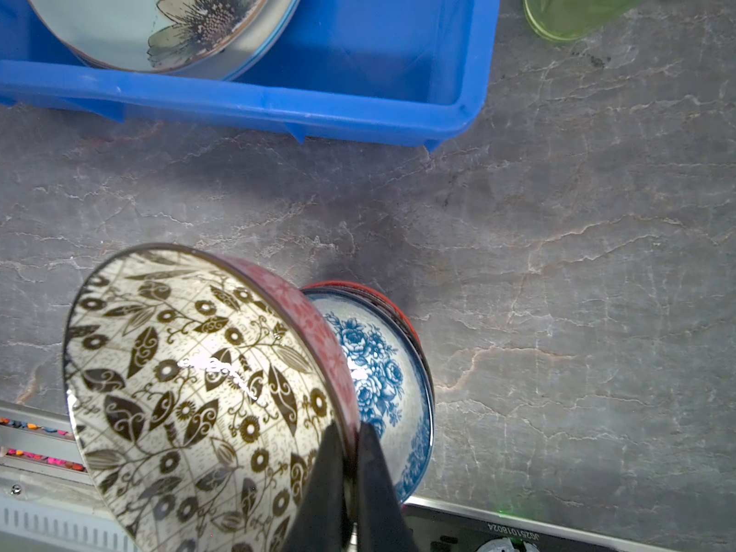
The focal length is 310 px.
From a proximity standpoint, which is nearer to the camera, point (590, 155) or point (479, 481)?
point (590, 155)

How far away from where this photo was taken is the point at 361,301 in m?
0.162

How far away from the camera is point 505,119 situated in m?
0.243

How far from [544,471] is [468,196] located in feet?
0.756

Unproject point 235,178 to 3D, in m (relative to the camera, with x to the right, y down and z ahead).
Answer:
(-0.112, -0.077, 0.252)

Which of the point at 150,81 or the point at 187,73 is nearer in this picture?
the point at 150,81

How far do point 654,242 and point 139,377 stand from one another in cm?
35.0

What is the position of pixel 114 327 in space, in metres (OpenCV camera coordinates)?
(-0.098, 0.019, 0.114)

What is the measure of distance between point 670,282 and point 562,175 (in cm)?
11.6

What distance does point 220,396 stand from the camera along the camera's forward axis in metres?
0.149

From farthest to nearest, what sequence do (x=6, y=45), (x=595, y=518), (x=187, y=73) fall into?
(x=595, y=518)
(x=6, y=45)
(x=187, y=73)

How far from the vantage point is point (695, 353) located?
10.52 inches

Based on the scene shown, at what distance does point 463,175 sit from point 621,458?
0.851ft

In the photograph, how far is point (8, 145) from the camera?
251 millimetres

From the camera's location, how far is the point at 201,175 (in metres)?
0.252

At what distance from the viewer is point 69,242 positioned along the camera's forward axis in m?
0.262

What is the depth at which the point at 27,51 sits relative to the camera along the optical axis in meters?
0.231

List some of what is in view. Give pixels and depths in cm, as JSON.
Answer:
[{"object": "tilted leaf-patterned bowl", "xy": [195, 382], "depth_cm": 14.5}]
